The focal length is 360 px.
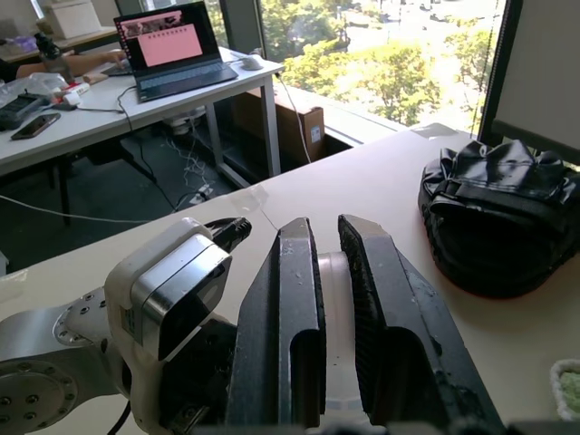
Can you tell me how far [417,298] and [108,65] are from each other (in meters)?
1.66

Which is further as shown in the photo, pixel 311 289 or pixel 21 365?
pixel 21 365

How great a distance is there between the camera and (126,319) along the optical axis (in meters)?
0.14

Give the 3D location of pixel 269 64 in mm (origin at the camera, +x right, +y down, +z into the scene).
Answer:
(-62, -543, 1231)

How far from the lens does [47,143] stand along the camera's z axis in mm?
935

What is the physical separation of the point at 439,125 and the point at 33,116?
3.934 feet

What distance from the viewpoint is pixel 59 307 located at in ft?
0.69

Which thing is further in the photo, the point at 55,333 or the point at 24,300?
the point at 24,300

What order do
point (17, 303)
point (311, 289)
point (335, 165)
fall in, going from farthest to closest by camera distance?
point (335, 165) → point (17, 303) → point (311, 289)

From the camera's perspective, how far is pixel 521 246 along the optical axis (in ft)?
1.15

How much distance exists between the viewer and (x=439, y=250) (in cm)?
38.9

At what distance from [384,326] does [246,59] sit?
1.31 m

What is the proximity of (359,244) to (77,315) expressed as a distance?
0.608 feet

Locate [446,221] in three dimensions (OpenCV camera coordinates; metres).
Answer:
(0.176, 0.003, 0.388)

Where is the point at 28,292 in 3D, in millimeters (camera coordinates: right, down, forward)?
(-356, 101, 475)

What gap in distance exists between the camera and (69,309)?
205mm

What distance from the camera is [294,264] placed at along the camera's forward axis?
0.243 ft

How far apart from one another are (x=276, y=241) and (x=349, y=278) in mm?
19

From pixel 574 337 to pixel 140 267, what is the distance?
1.288ft

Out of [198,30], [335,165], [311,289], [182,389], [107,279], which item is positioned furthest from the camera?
[198,30]

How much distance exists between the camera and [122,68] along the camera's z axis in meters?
1.38

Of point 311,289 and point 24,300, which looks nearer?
point 311,289

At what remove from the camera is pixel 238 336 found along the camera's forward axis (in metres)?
0.06
